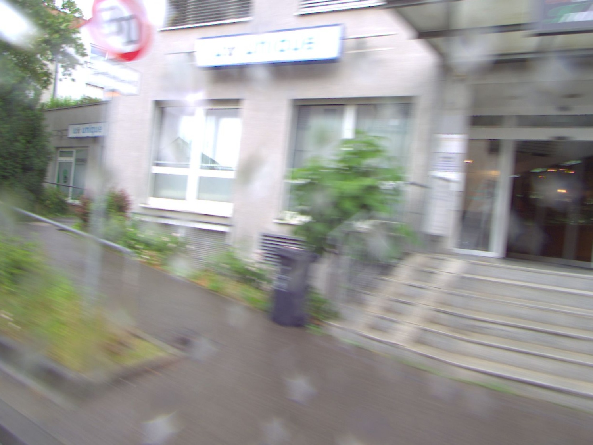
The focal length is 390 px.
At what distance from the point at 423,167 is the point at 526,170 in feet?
19.8

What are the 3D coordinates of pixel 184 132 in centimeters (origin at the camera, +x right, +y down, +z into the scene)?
(-265, -204, 920)

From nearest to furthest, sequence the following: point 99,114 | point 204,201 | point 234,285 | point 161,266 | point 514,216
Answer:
point 234,285
point 161,266
point 204,201
point 514,216
point 99,114

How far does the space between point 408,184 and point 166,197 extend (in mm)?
5468

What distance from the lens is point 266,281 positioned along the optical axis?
6.48 meters

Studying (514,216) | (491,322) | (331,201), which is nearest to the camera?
(491,322)

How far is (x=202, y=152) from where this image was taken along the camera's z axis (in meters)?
8.95

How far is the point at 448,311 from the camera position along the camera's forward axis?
4563 millimetres

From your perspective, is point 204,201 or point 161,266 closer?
point 161,266

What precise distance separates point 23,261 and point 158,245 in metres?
2.91

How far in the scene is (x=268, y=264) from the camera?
634cm

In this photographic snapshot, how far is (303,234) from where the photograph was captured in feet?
19.7

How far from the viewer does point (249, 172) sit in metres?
8.03

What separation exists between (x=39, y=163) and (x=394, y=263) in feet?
29.6

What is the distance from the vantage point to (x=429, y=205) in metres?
6.10

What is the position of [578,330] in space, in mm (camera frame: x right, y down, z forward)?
(2895, 1064, 4092)

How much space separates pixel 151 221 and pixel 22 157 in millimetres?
3969

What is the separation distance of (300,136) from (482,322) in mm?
5116

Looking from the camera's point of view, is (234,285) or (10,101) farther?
(10,101)

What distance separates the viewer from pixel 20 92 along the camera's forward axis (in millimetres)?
9841

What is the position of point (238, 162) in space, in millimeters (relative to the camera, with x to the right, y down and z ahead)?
(-1219, -1190, 8145)

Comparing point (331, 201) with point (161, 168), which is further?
point (161, 168)

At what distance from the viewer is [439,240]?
21.7 feet
